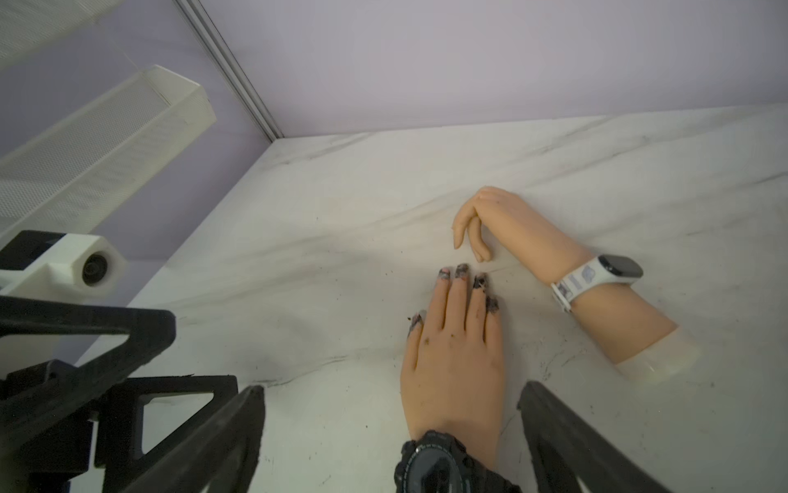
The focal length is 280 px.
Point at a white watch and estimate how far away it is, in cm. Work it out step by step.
Location: (596, 278)
Edge pixels: (555, 296), (634, 260)
Size in pixels = sqrt((634 - 555)^2 + (296 - 260)^2) = 87 px
Physical size: about 6.1 cm
Depth = focal length * physical size / size in pixels = 280 * 6.1 / 87 = 19.6 cm
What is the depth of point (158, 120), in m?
0.399
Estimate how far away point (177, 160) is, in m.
0.572
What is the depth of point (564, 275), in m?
0.213
